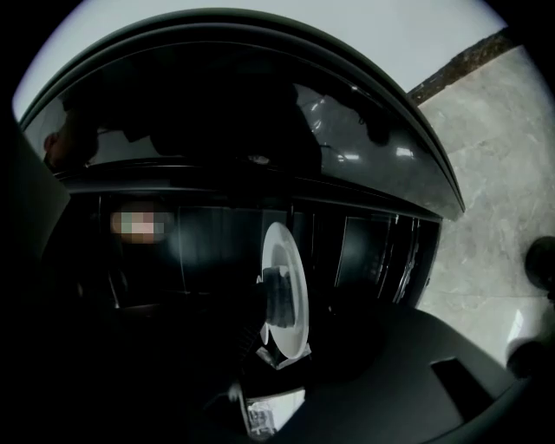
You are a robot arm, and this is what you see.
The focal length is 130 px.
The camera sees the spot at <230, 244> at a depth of 322 millimetres.
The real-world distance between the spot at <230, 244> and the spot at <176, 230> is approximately 145 millimetres.
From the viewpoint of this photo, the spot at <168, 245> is 273 millimetres away.
